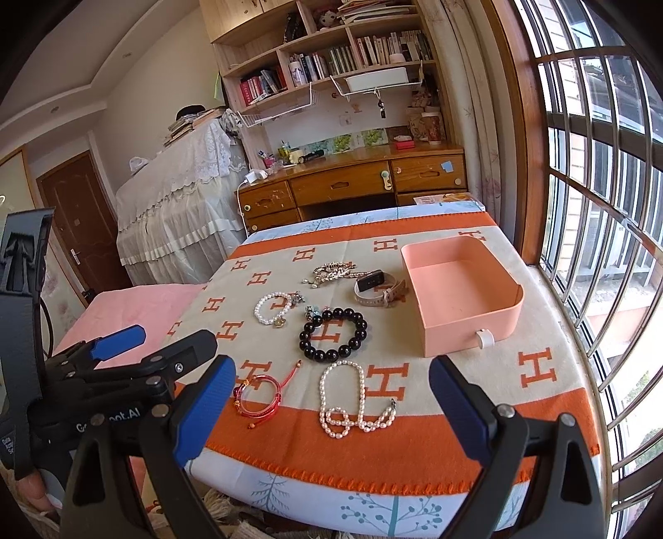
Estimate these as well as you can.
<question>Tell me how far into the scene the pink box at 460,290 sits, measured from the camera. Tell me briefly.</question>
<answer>Somewhere near 12.8 inches.</answer>
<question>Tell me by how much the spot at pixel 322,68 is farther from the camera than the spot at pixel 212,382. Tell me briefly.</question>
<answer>About 38.7 inches further away.</answer>
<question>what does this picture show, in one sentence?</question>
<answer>it shows a black and blue gripper in front of a table with beaded jewellery and a pink box on it, in a room with a desk, bookshelves and a barred window.</answer>
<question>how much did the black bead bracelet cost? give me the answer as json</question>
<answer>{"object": "black bead bracelet", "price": null, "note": "can't tell the price from a photo"}</answer>
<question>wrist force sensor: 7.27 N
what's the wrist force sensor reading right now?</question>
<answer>the wrist force sensor reads 7.27 N.</answer>
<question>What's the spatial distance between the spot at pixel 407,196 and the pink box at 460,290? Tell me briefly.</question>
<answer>Around 34.0 inches, point to point.</answer>
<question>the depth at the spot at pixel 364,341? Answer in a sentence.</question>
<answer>The spot at pixel 364,341 sits about 12.1 inches away.</answer>
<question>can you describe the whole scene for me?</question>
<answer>a gripper with blue pads is held over a table covered by an orange and cream cloth with a repeating h pattern, with bracelets, a pearl necklace, a wristband and an open pink box on it. behind the table is a wooden desk with drawers and shelves full of books. there's a barred window on the right, and a brown door and something draped in a pale lacy cover on the left.</answer>
